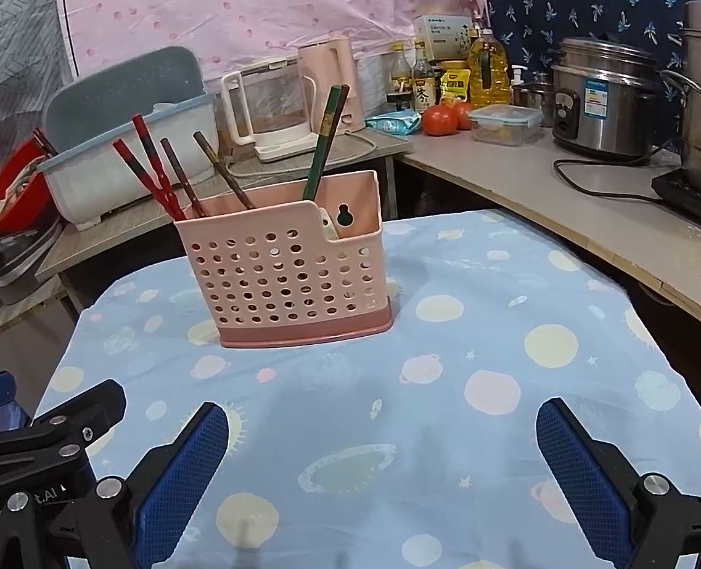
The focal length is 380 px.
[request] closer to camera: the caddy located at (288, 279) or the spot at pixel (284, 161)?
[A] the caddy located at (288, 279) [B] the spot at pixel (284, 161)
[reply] A
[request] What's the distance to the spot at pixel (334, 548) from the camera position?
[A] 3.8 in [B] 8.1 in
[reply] B
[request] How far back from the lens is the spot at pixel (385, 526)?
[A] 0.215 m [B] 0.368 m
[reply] A
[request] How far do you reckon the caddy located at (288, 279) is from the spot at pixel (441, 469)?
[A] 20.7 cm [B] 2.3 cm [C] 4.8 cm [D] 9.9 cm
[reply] A
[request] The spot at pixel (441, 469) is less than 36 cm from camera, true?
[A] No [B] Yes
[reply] B
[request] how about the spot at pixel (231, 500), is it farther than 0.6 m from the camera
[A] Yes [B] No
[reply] B
